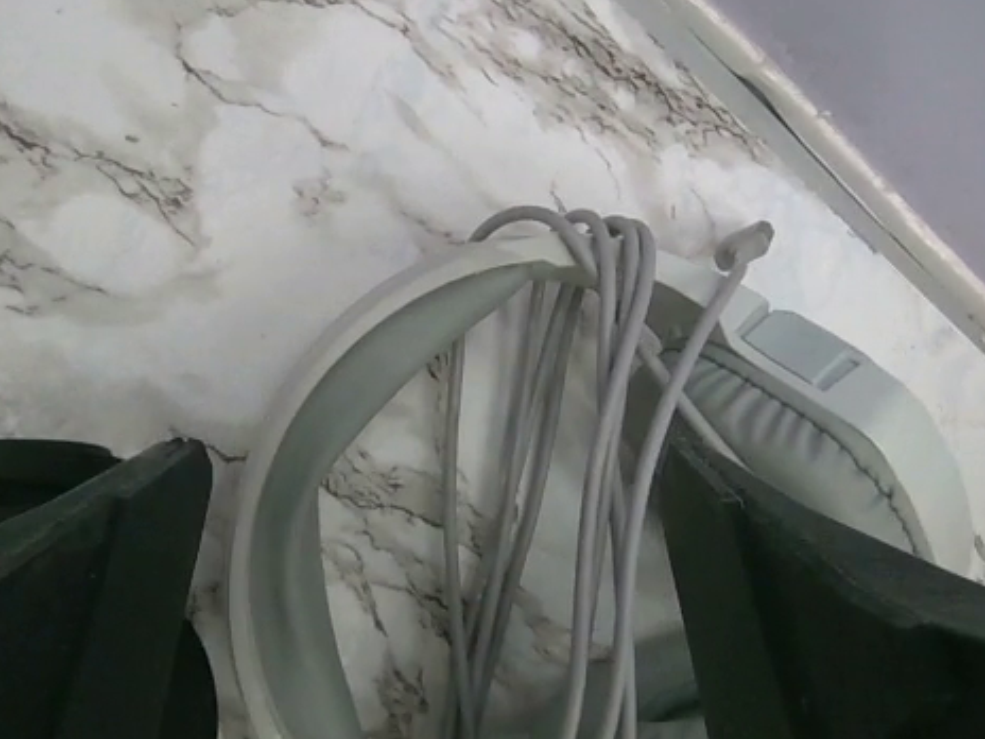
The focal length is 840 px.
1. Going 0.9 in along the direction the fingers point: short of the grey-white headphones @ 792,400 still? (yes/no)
yes
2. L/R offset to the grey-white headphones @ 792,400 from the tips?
right 8.6 cm
